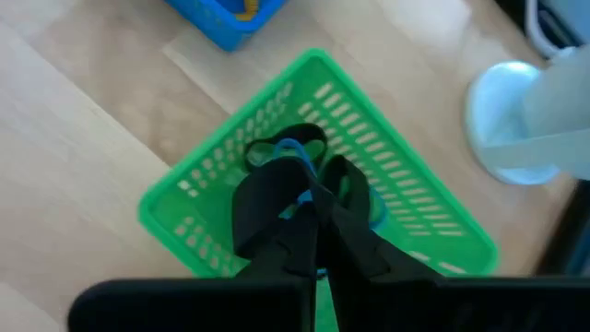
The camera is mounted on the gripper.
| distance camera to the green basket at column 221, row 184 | 18 cm |
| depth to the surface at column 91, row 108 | 17 cm |
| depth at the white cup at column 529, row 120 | 21 cm |
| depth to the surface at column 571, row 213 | 25 cm |
